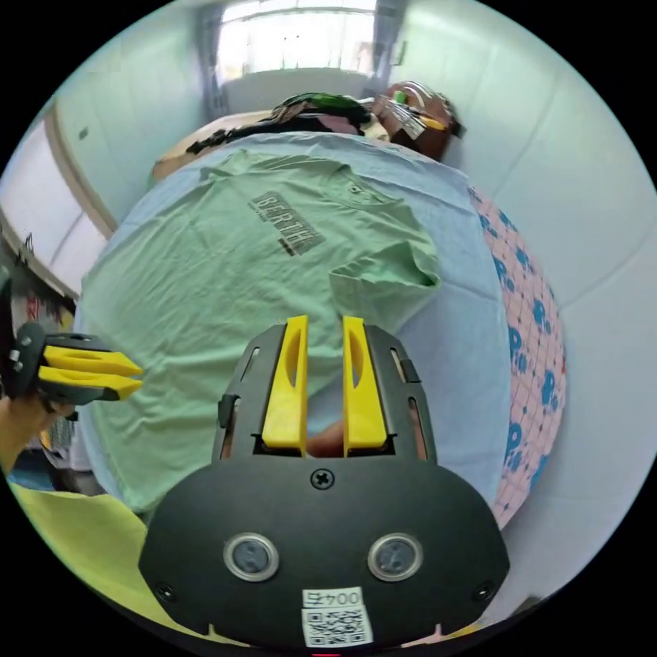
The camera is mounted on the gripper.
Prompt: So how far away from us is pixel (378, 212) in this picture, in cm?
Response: 38.2 cm.

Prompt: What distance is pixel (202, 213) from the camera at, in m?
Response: 0.365 m.

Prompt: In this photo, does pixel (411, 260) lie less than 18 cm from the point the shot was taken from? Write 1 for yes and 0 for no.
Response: 0

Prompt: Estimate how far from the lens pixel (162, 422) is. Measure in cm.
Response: 21.5 cm.

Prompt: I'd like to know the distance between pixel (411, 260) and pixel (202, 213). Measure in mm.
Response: 469 mm.

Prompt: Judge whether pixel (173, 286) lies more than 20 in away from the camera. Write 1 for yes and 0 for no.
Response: 0

